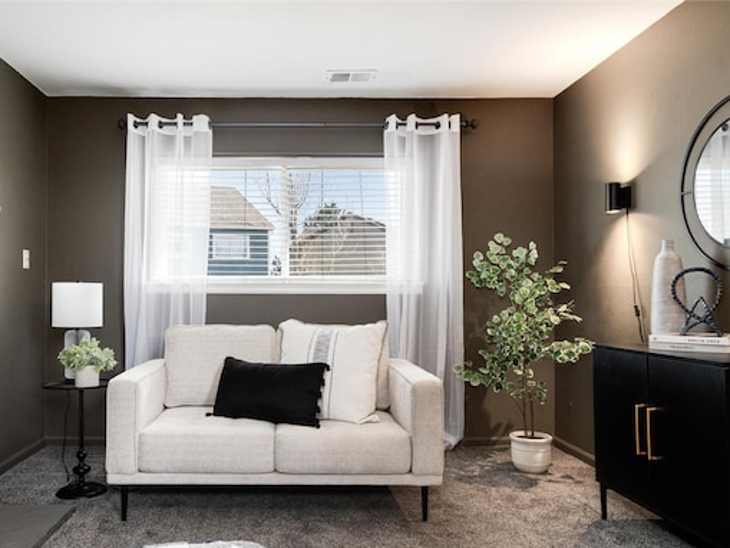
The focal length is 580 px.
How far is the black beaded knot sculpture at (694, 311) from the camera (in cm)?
253.1
